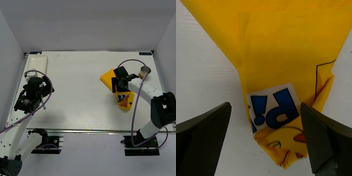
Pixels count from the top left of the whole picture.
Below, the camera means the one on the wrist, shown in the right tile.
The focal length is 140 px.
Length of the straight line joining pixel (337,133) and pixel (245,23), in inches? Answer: 6.5 in
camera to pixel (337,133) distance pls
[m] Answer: 0.070 m
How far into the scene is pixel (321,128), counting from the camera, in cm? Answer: 8.8 cm
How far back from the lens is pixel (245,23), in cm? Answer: 18.2 cm
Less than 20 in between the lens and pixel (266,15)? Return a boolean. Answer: true
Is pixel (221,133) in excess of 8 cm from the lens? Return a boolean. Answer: true
